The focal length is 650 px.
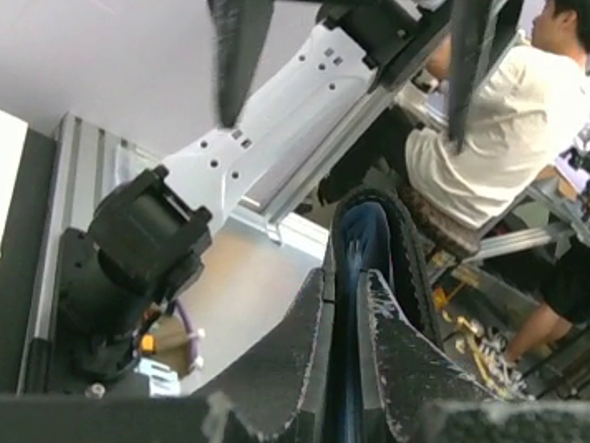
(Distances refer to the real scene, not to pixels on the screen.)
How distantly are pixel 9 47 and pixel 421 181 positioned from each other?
5.117ft

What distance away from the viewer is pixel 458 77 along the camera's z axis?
0.175m

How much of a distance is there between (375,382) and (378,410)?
11 mm

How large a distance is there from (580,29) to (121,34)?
160.5 cm

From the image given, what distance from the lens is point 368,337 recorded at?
0.327ft

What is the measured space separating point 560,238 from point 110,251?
3.311 metres

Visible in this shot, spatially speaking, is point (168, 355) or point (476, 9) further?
point (168, 355)

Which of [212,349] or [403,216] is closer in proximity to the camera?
[403,216]

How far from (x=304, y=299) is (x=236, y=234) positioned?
72.8cm

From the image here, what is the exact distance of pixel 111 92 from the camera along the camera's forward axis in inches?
30.97

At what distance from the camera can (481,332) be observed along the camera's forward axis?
3435mm

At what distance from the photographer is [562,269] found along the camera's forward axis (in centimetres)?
339.7

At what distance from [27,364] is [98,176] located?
0.285 m

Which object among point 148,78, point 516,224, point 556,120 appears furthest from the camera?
point 516,224

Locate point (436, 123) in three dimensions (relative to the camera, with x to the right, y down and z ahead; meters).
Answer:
(0.478, -0.329, 2.152)

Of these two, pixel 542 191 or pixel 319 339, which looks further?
pixel 542 191

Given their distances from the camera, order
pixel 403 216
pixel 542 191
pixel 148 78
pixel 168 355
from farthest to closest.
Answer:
pixel 542 191 > pixel 148 78 > pixel 168 355 > pixel 403 216

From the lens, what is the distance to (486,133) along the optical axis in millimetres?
1930

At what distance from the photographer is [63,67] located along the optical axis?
0.755 m

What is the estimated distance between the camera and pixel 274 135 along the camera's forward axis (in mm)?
516

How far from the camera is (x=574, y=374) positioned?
11.495 feet

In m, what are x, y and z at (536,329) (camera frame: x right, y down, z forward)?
(1.317, 0.588, 3.457)

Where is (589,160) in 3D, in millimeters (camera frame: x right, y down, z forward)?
(1496, -312, 3176)
